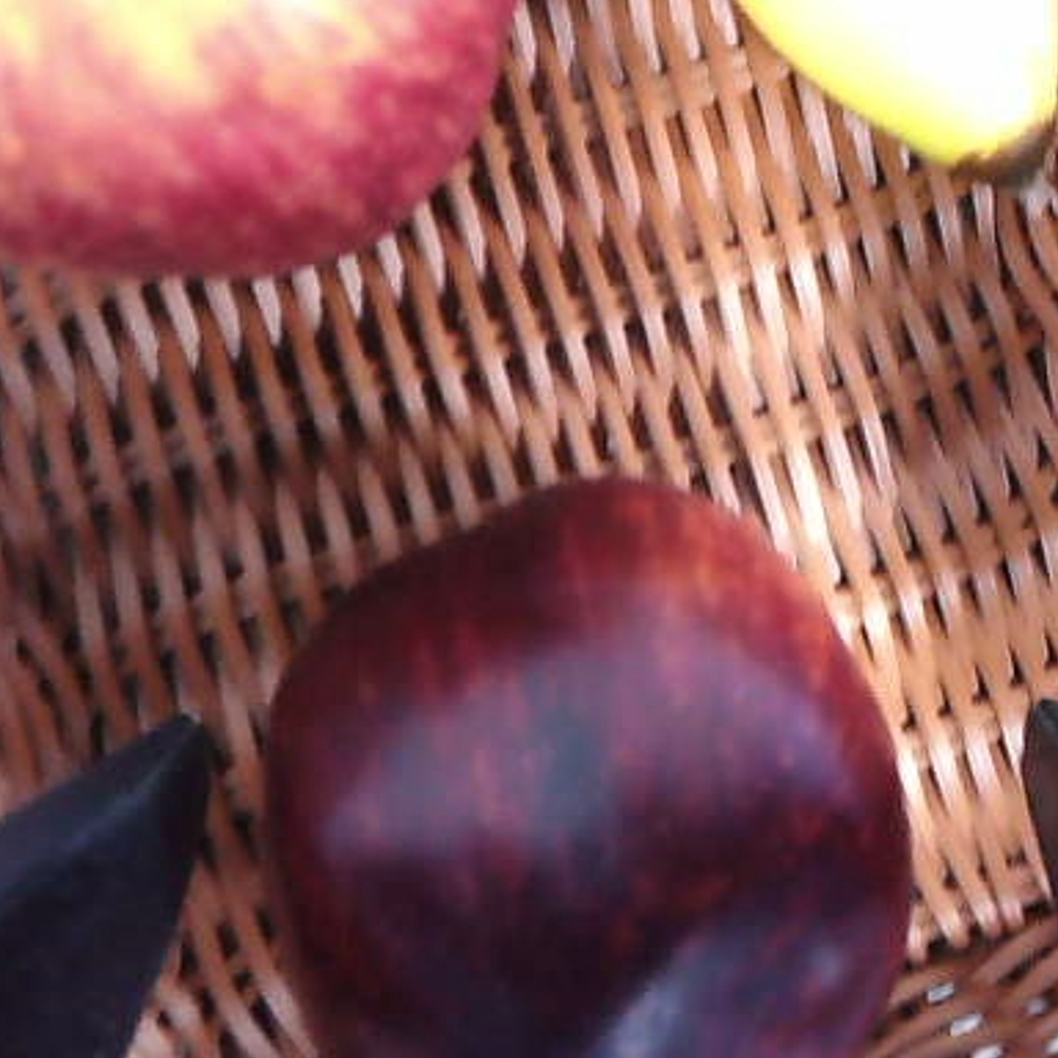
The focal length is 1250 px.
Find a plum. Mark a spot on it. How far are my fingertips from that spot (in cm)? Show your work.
Where the fingertips would meet: at (631, 742), depth ≈ 12.3 cm
Plum: at (588, 797), depth ≈ 9.7 cm
Forward = object depth − fingertip depth = 9.7 − 12.3 = -2.6 cm
Right of the fingertips ≈ -0.4 cm
Down from the fingertips ≈ -0.2 cm
Distance = √(forward² + right² + down²) = √((-2.6)² + (-0.4)² + (-0.2)²) = 2.6 cm
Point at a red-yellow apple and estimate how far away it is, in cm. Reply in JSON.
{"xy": [108, 12], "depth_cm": 9.3}
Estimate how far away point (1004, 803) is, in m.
0.166
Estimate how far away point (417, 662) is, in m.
0.105
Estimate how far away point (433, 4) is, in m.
0.106
